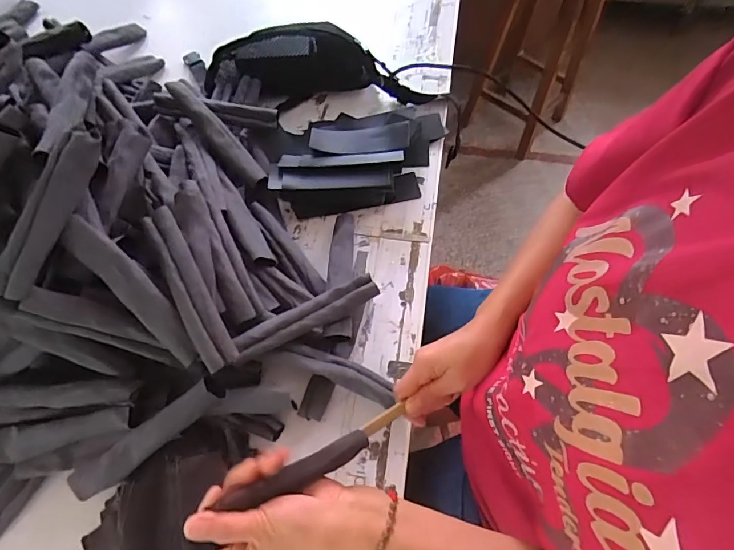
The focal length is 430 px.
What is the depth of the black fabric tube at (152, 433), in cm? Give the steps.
Opposite edges: (73, 493), (214, 395)
Real size ≈ 18.4 cm
Apparent size = √((214 − 73)² + (493 − 395)²) = 172 px
Depth = focal length × real size / apparent size = 430 × 18.4 / 172 = 46.0 cm
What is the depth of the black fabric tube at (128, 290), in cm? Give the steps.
Opposite edges: (67, 223), (196, 351)
Real size ≈ 19.2 cm
Apparent size = √((196 − 67)² + (351 − 223)²) = 182 px
Depth = focal length × real size / apparent size = 430 × 19.2 / 182 = 45.4 cm
